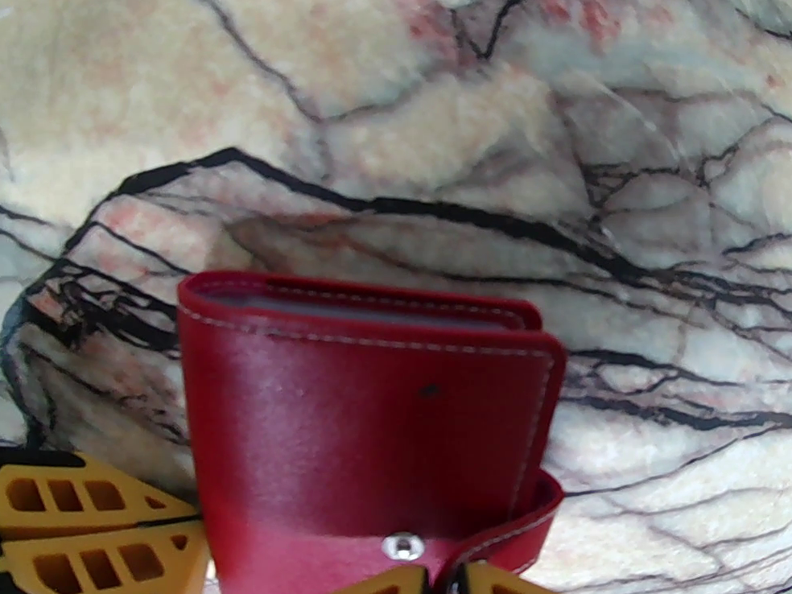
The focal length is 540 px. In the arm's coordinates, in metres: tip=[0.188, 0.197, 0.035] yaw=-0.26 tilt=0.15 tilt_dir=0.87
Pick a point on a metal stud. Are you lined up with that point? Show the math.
Metal stud: at (402, 546)
Where the gripper would land: (457, 497)
Offset right in the image ≈ -0.012 m
Offset up in the image ≈ -0.014 m
Image right, in the arm's axes = (cos(yaw), sin(yaw)) = (cos(-0.26), sin(-0.26)) = (0.966, -0.257)
Image up, in the arm's axes = (-sin(yaw), cos(yaw)) = (0.257, 0.966)
Move = offset right · image right + offset up · image up = -0.012 · (0.966, -0.257) + (-0.014) · (0.257, 0.966) = (-0.015, -0.010) m
Target = tip + move = (0.188, 0.197) + (-0.015, -0.010) = (0.173, 0.187) m
Length of the move = √((-0.015)² + (-0.010)²) = 0.018 m
Lined up (within 0.02 m)? 0.018 < 0.02, so yes
